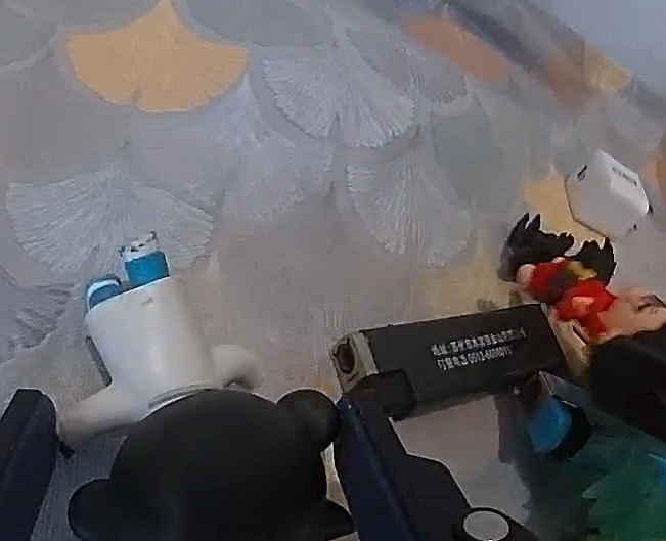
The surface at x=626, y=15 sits 38.9cm from the camera.
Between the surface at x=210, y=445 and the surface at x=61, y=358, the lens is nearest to the surface at x=210, y=445.
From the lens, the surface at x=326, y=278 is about 17.6cm away.
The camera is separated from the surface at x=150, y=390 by 11.1cm.
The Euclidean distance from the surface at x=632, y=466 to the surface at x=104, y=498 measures 12.6cm.
